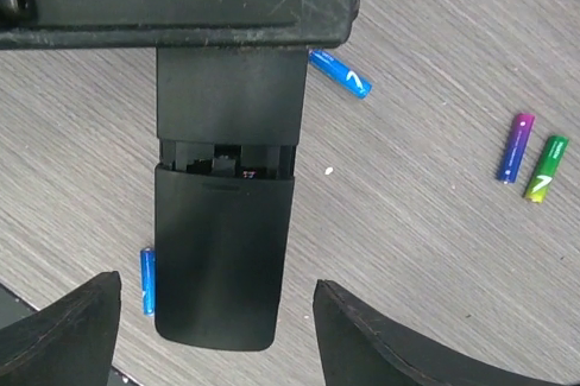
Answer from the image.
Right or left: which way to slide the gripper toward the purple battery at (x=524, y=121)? right
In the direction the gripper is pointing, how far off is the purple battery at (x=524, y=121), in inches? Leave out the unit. 6.0
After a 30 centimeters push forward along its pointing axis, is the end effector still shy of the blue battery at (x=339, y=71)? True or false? False.
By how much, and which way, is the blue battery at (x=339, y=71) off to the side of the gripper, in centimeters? right: 7.1
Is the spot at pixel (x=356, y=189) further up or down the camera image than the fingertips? Up.
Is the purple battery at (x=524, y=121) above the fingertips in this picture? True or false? True.
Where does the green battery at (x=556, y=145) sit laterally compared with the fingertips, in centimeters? right: 20.9
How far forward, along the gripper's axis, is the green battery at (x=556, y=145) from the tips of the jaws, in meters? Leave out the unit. 0.143
